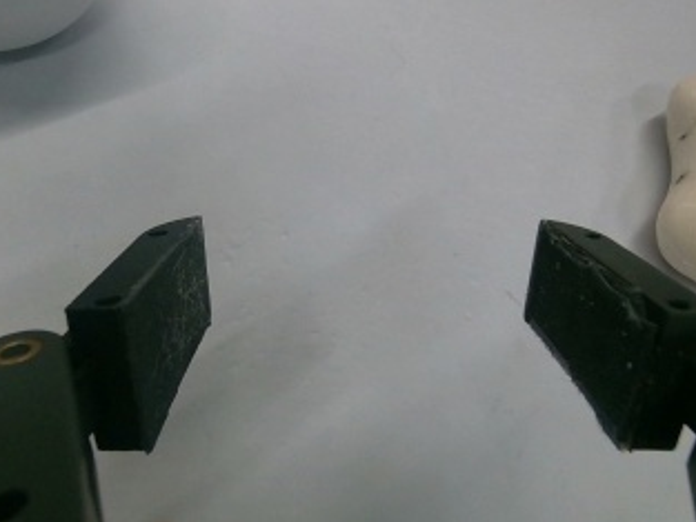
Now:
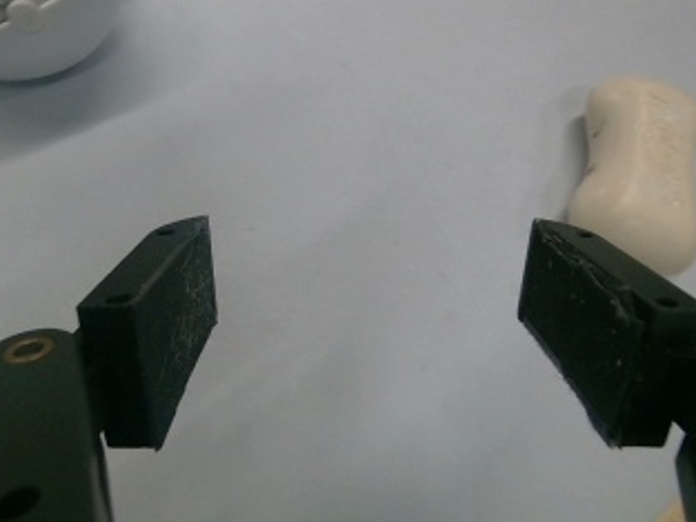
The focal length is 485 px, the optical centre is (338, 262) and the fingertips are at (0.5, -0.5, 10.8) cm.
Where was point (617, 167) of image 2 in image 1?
out of view
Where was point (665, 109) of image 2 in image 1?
out of view
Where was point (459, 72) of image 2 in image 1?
[519, 63]
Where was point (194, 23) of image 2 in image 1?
[199, 0]
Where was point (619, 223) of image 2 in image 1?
out of view
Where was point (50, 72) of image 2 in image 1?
[25, 43]
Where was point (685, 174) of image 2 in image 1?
out of view
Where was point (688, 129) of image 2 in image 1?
out of view
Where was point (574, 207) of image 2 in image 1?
[664, 220]
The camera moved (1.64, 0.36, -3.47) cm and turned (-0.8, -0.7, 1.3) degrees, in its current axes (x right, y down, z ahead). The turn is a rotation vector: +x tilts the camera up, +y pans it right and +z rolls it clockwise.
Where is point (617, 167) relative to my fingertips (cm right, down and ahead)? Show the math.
Same point in image 1: out of view, so can't triangulate
Depth by eye ≈ 19.1 cm
Right of the camera = (x - centre x) × depth / focal length = (617 - 338) × 19.1 / 485 = 11.0 cm
Down from the camera = (y - centre y) × depth / focal length = (167 - 262) × 19.1 / 485 = -3.7 cm
Offset = (right, down, depth) - fingertips = (11.0, -3.7, 19.1) - (0.5, -0.5, 10.8) = (10.5, -3.2, 8.3) cm
Is that point where the fingertips would close? no
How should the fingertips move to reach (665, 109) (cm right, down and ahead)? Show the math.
Same point in image 1: out of view, so can't triangulate
Depth by eye ≈ 20.1 cm
Right of the camera ≈ 13.8 cm
Down from the camera ≈ -6.4 cm
Offset = (right, down, depth) - fingertips = (13.8, -6.4, 20.1) - (0.5, -0.5, 10.8) = (13.3, -5.9, 9.3) cm
Is that point where the fingertips would close? no
